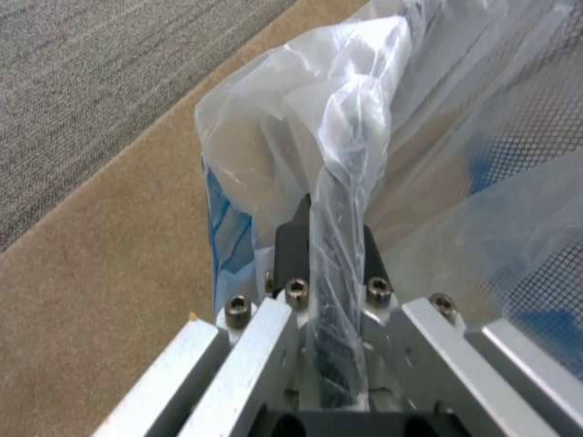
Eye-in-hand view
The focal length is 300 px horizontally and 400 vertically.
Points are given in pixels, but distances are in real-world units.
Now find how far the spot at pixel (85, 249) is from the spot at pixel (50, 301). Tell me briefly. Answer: Estimated: 5.8 cm.
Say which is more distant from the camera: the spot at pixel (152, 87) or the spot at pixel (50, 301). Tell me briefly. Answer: The more distant is the spot at pixel (152, 87).
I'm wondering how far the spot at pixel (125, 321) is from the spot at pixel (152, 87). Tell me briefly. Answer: Roughly 29.4 cm in a straight line.
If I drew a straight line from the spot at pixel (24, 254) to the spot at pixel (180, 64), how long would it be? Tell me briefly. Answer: The distance is about 32.6 cm.
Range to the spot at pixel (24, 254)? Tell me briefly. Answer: 35.3 cm.
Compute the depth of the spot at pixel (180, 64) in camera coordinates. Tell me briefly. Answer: I'd say 53.4 cm.
